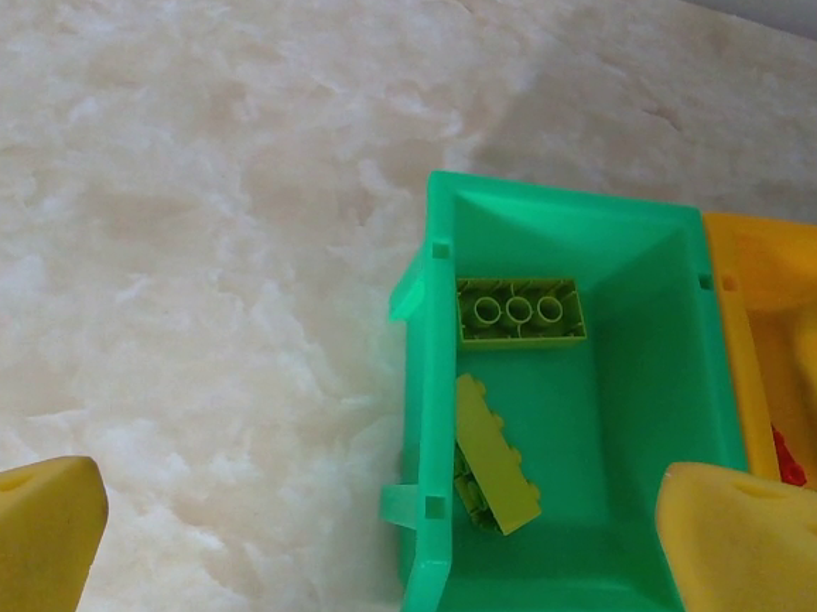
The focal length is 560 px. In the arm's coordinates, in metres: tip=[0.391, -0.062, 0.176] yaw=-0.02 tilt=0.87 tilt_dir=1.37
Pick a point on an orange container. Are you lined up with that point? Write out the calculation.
Orange container: at (776, 267)
Where the gripper would land if it went straight down: (299, 507)
Error right in the picture ≈ 0.217 m
Error up in the picture ≈ 0.108 m
Picture right, in the arm's axes = (cos(yaw), sin(yaw)) = (cos(-0.02), sin(-0.02)) = (1.000, -0.020)
Picture up, in the arm's axes = (-sin(yaw), cos(yaw)) = (0.020, 1.000)
Move = error right * picture right + error up * picture up = 0.217 * (1.000, -0.020) + 0.108 * (0.020, 1.000) = (0.219, 0.104) m
New position = tip + move = (0.391, -0.062) + (0.219, 0.104) = (0.610, 0.042) m
Distance to move = sqrt(0.219^2 + 0.104^2) = 0.242 m
Lined up (within 0.02 m)? 0.242 >= 0.02, so no
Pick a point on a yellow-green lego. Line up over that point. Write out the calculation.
Yellow-green lego: at (501, 499)
Where the gripper would land if it went straight down: (299, 507)
Error right in the picture ≈ 0.077 m
Error up in the picture ≈ 0.004 m
Picture right, in the arm's axes = (cos(yaw), sin(yaw)) = (cos(-0.02), sin(-0.02)) = (1.000, -0.020)
Picture up, in the arm's axes = (-sin(yaw), cos(yaw)) = (0.020, 1.000)
Move = error right * picture right + error up * picture up = 0.077 * (1.000, -0.020) + 0.004 * (0.020, 1.000) = (0.077, 0.002) m
New position = tip + move = (0.391, -0.062) + (0.077, 0.002) = (0.468, -0.060) m
Distance to move = sqrt(0.077^2 + 0.002^2) = 0.077 m
Lined up already (within 0.02 m)? 0.077 >= 0.02, so no
